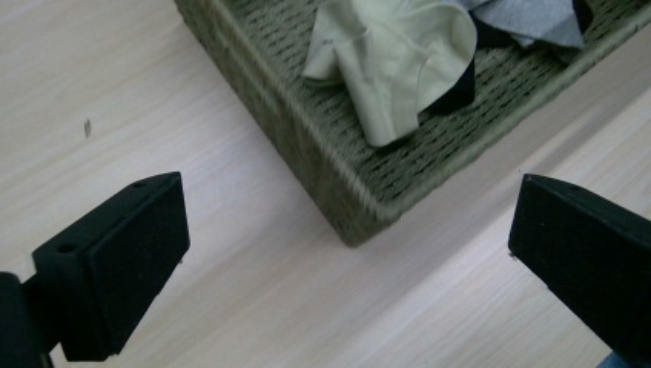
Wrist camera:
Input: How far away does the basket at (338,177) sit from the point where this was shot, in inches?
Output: 6.1 in
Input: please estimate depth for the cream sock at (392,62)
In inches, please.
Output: 9.7 in
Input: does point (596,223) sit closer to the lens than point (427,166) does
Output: yes
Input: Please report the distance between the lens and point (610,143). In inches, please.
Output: 11.5 in
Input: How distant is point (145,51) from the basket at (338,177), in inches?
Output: 9.6 in
